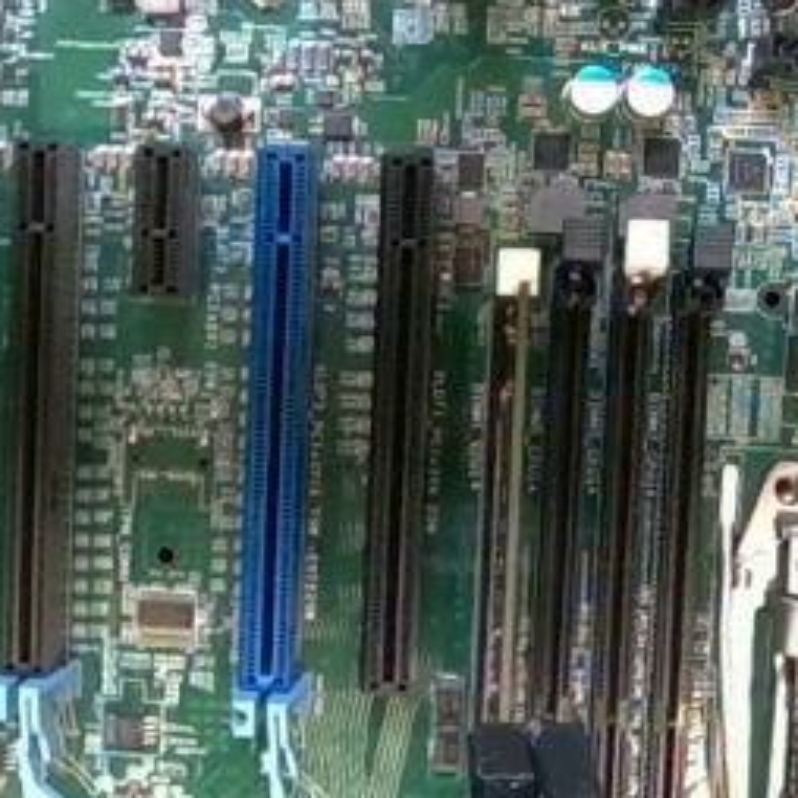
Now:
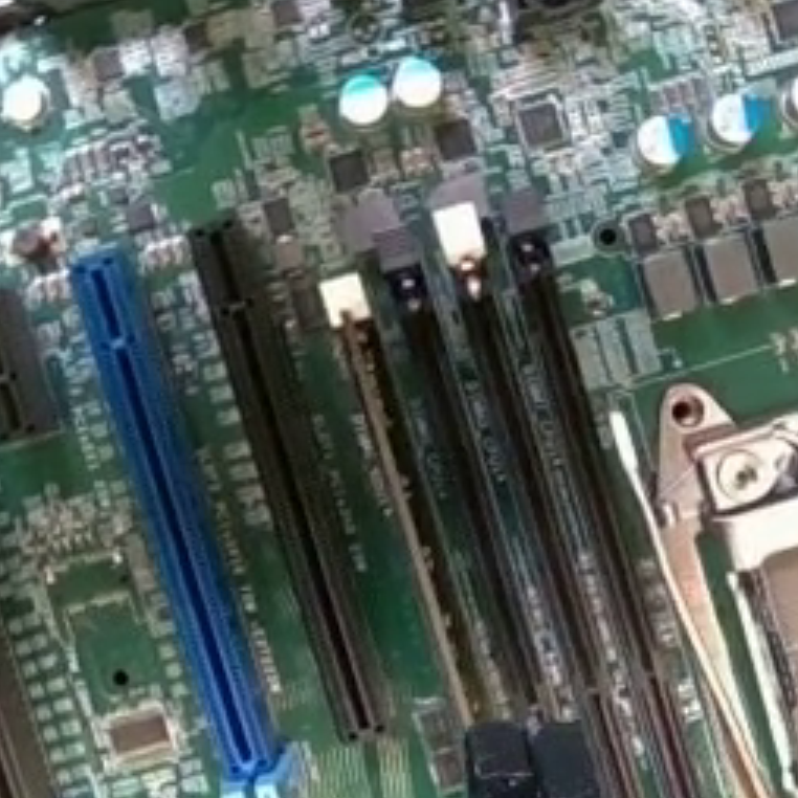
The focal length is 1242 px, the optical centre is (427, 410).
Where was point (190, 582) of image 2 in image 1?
[271, 487]
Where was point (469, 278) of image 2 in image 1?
[637, 292]
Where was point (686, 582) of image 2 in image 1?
[735, 649]
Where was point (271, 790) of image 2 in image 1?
[281, 710]
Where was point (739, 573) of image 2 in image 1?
[787, 657]
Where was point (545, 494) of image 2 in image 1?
[631, 520]
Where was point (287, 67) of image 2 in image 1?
[527, 34]
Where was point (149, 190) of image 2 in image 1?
[356, 103]
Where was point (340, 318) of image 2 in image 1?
[516, 288]
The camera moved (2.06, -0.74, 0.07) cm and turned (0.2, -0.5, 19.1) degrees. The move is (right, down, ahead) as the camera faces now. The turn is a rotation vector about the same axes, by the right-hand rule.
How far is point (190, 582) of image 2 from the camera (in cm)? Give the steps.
In image 1: (271, 487)
Lens distortion: small
Corrected for the turn = (271, 487) rotated by (-0.2, 0.5, -19.1) degrees = (316, 536)
Shift in x = 316 - 190 = 126 px
Pixels from centre = 316 - 427 = -111 px
Depth = (focal length * move right - pixels from centre * move ahead) / shift = (1242 * 2.06 - (-111) * 0.07) / 126 = (2558.52 - (-7.77)) / 126 = 2566.29 / 126 = 20.4 cm
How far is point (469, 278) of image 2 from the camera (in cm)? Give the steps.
In image 1: (637, 292)
Lens distortion: small
Corrected for the turn = (637, 292) rotated by (-0.2, 0.5, -19.1) degrees = (598, 232)
Shift in x = 598 - 469 = 129 px
Pixels from centre = 598 - 427 = 171 px
Depth = (focal length * move right - pixels from centre * move ahead) / shift = (1242 * 2.06 - 171 * 0.07) / 129 = (2558.52 - 11.97) / 129 = 2546.55 / 129 = 19.7 cm
